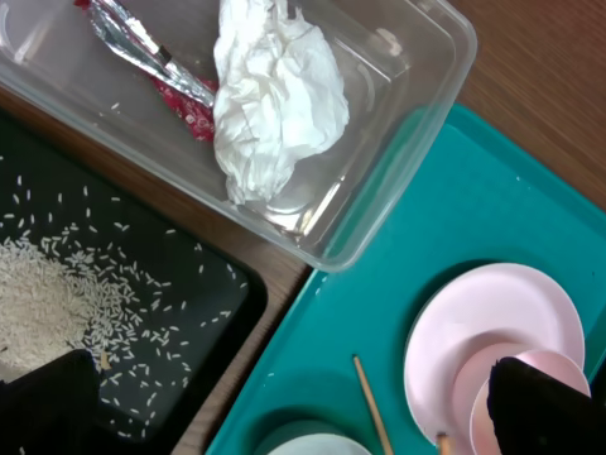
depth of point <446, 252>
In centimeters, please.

38.2 centimetres

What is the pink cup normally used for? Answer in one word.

Drinking

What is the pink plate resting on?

The teal tray

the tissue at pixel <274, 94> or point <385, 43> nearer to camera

The tissue at pixel <274, 94>

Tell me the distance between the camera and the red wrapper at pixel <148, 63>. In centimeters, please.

27.9 centimetres

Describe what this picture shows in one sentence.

A wooden table holds a black tray scattered with rice, a clear plastic container with a crumpled white tissue and a wrapper in it, and a teal tray with pink dishes and a thin stick, with dark gripper tips at the edges.

